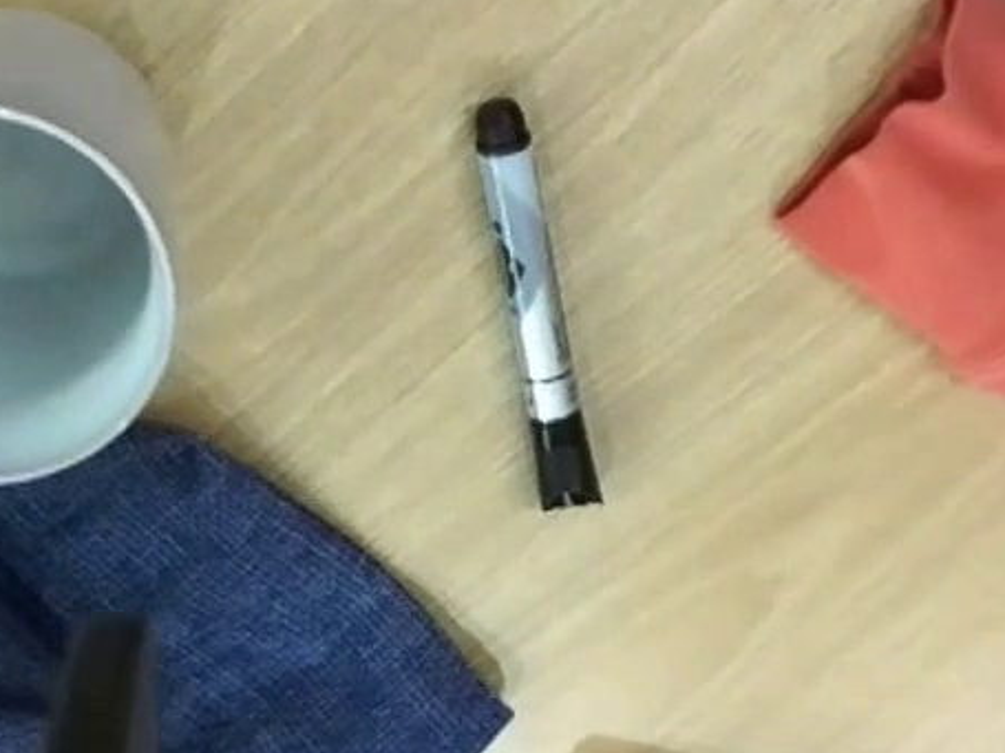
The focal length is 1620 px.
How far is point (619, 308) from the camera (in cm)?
49.7
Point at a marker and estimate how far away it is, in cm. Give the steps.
Location: (566, 480)
Edges: (496, 98), (571, 504)
Apparent size = sqrt((571 - 496)^2 + (504 - 98)^2) = 413 px
True size ≈ 12.8 cm
Depth = focal length * true size / apparent size = 1620 * 12.8 / 413 = 50.2 cm
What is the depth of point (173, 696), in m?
0.54
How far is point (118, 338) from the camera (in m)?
0.40
